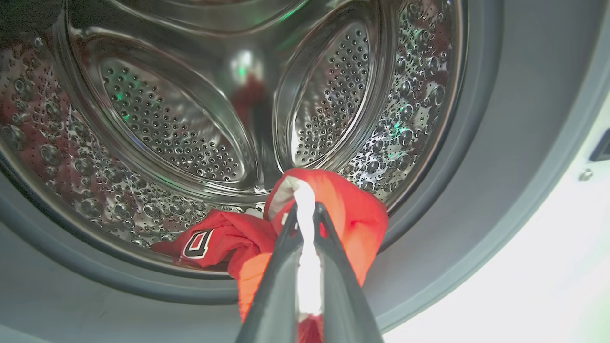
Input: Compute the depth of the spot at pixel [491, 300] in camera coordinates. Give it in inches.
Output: 6.4 in
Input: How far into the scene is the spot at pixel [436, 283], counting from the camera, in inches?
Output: 5.3 in
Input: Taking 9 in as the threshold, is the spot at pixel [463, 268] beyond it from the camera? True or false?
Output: false
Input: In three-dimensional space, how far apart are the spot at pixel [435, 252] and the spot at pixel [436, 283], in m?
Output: 0.018 m
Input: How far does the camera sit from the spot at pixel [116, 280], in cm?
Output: 16.1 cm
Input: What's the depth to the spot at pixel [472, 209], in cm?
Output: 13.2 cm
